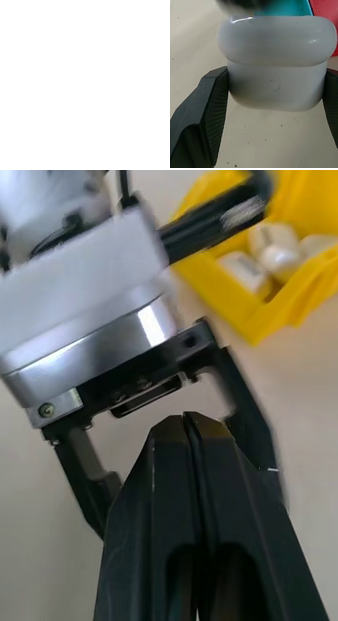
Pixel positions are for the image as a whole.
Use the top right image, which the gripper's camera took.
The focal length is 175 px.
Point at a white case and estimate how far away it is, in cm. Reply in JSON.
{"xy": [276, 64], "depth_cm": 8.0}
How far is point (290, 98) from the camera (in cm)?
8.7
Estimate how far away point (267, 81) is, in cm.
8.5
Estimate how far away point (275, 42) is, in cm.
7.6
